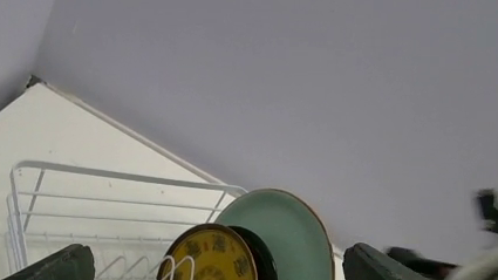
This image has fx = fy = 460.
Operator: Looking at this image, would you say the gripper sits to the right of the green plate at pixel [302, 250]?
Robot: No
Operator: would the gripper's fingertips end up beyond the green plate at pixel [302, 250] after going 11 cm forward?
Robot: No
